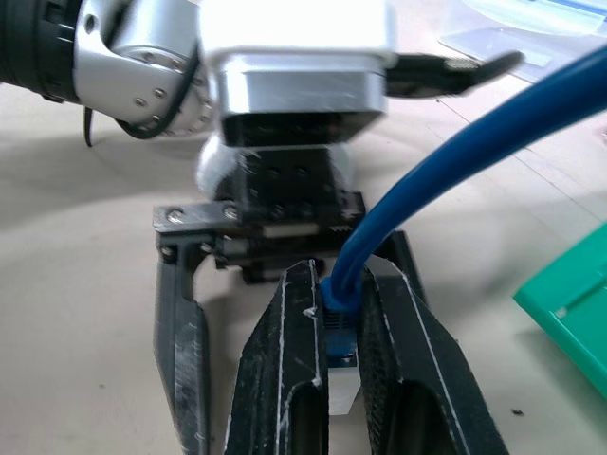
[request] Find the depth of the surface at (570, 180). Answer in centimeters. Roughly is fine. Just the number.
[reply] 23
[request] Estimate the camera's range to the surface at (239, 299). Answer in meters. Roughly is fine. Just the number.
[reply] 0.15
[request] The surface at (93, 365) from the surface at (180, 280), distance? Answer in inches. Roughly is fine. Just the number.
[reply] 2
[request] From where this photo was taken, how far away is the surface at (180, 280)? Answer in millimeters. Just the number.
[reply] 122
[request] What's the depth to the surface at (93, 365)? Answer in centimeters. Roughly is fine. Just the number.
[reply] 13
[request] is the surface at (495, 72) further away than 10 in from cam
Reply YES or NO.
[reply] NO
